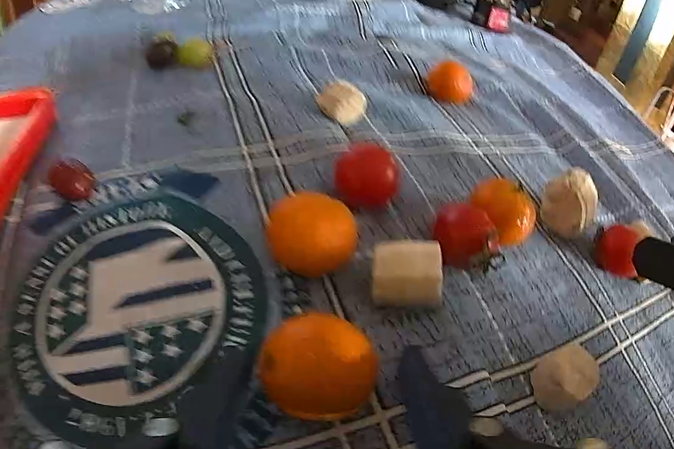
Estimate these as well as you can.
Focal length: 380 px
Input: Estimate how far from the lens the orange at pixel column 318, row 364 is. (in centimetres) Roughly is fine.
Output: The orange at pixel column 318, row 364 sits about 10 centimetres away.
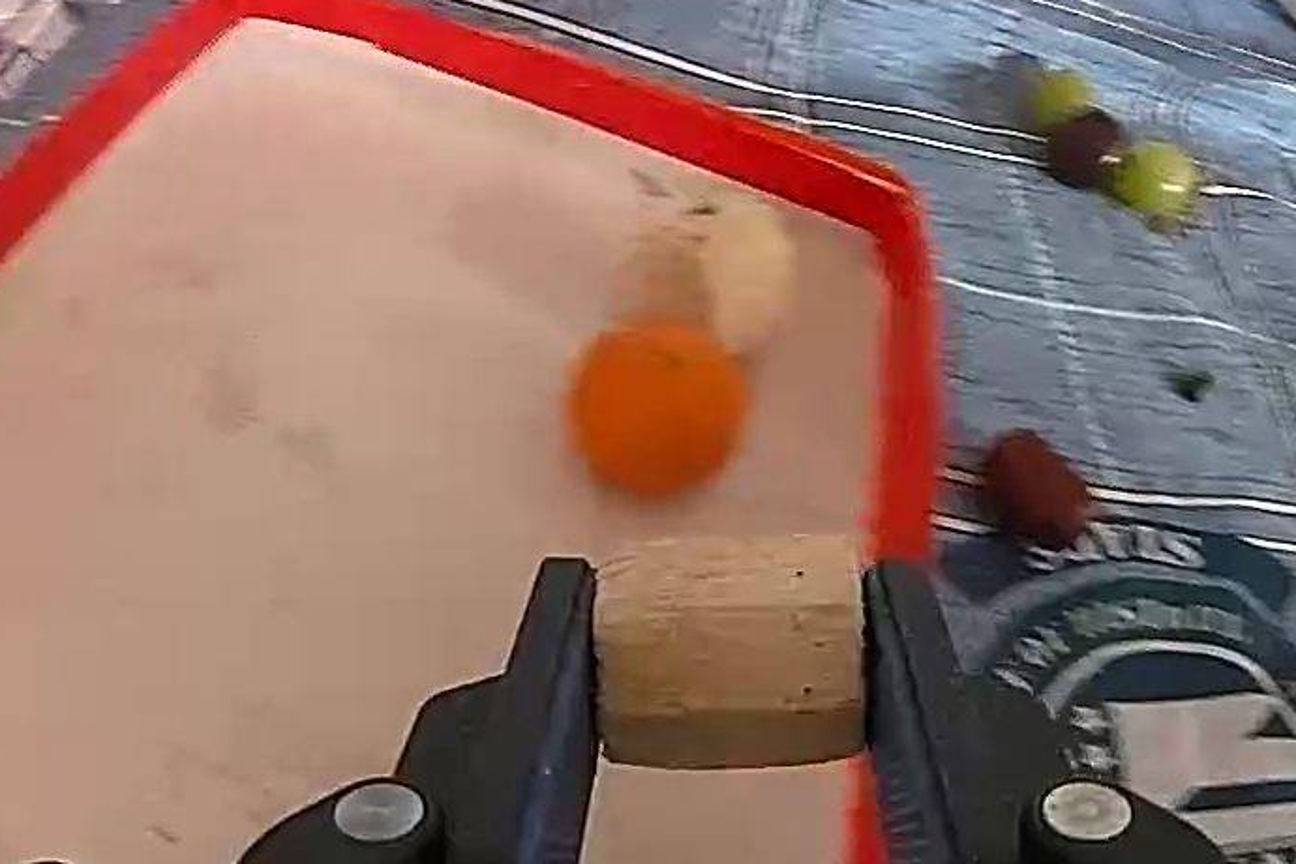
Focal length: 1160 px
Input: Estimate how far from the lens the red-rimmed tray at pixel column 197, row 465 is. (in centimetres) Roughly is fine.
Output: The red-rimmed tray at pixel column 197, row 465 sits about 21 centimetres away.
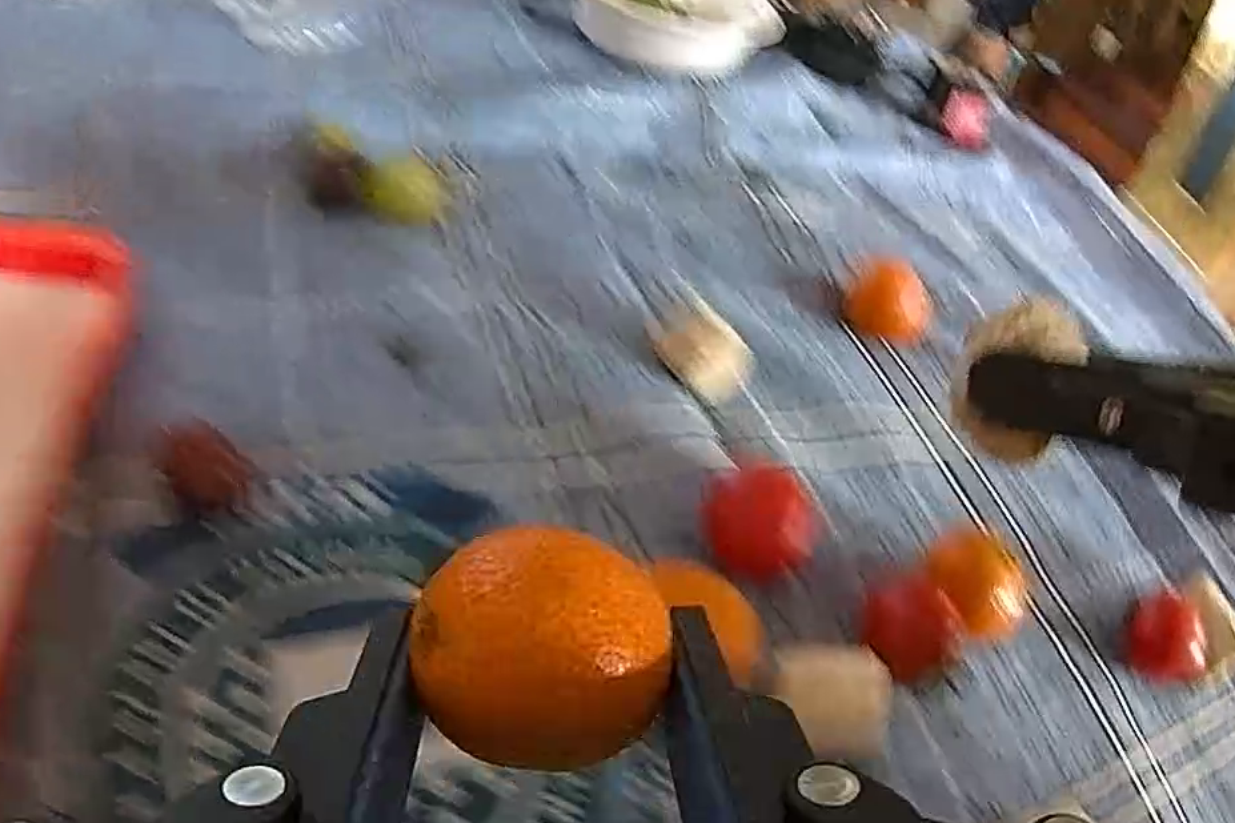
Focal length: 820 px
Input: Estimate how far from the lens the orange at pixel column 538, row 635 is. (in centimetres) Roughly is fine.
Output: The orange at pixel column 538, row 635 sits about 10 centimetres away.
